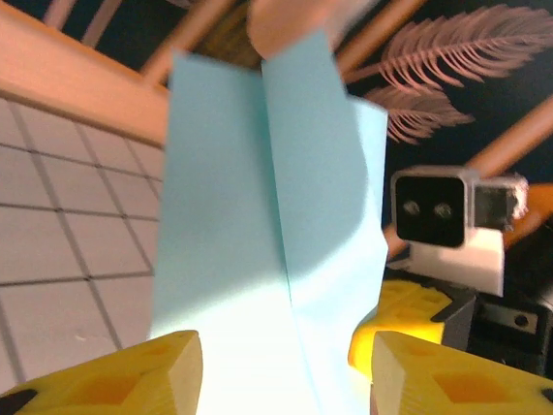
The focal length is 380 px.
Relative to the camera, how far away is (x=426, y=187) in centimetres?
21.2

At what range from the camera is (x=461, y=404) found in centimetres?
6.0

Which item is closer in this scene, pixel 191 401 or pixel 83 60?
pixel 191 401

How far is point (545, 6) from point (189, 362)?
83.9 centimetres

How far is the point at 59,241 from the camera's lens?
435 mm

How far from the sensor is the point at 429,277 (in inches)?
8.34

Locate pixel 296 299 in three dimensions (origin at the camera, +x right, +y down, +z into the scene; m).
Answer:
(0.007, 0.033, 0.137)

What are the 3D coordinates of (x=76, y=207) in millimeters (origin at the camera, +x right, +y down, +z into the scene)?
(-258, -1, 493)

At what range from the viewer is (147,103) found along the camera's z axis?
0.72 m

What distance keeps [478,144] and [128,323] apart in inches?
25.39

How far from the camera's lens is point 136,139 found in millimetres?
753

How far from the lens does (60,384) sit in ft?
0.22

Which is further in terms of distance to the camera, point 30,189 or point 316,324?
point 30,189

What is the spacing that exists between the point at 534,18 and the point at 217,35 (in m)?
0.56

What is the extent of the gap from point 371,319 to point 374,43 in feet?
2.52

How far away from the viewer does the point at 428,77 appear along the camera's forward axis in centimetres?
74.4

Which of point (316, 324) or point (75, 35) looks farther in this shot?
point (75, 35)
